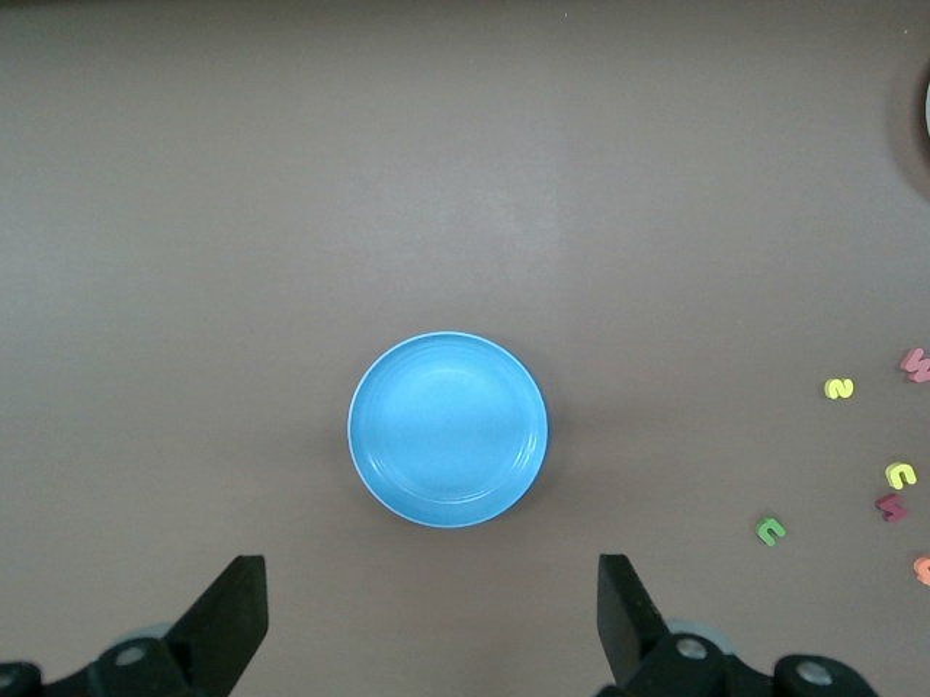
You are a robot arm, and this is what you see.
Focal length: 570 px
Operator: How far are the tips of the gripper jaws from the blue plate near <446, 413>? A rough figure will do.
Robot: 41 centimeters.
